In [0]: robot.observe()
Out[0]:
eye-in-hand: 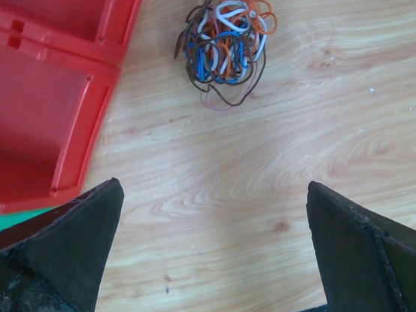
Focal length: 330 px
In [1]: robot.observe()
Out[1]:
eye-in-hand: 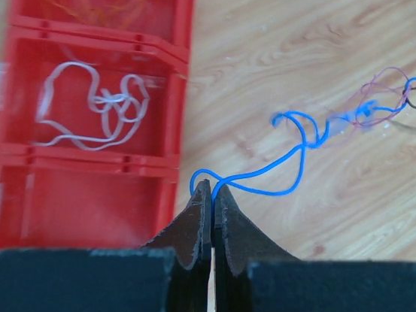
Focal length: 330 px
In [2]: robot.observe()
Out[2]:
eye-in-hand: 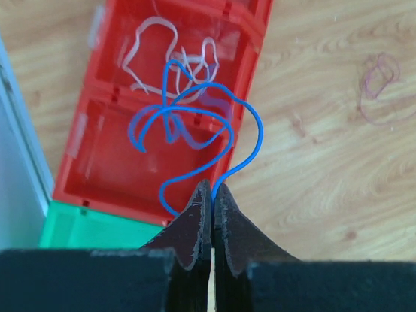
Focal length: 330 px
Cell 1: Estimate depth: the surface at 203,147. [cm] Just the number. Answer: 41.3
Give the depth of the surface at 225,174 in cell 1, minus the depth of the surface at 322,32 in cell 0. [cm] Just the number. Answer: 13.3
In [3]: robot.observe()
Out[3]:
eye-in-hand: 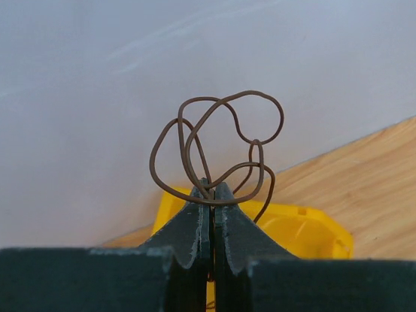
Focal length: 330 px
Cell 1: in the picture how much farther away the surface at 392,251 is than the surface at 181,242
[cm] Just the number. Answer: 36.7
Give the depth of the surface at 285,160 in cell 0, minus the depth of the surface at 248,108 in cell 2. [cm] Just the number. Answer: -10.8
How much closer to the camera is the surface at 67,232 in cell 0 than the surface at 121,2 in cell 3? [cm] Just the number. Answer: 4.6
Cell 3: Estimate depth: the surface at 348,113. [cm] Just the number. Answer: 31.9
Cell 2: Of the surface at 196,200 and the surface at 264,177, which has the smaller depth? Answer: surface at 196,200
